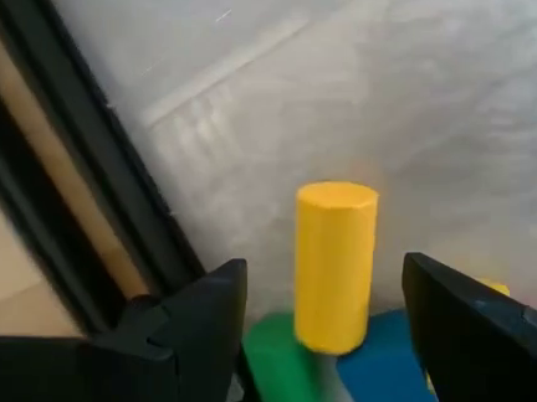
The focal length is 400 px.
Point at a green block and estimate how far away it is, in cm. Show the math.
Location: (285, 367)
Endpoints: (255, 384), (324, 361)
Apparent size = sqrt((324 - 255)^2 + (384 - 361)^2) = 73 px
True size ≈ 3.1 cm
Depth = focal length * true size / apparent size = 400 * 3.1 / 73 = 17.0 cm
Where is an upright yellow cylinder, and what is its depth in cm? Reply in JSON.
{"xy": [336, 264], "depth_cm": 14.2}
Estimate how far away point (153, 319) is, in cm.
6.8
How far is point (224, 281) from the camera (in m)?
0.086
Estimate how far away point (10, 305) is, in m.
0.232
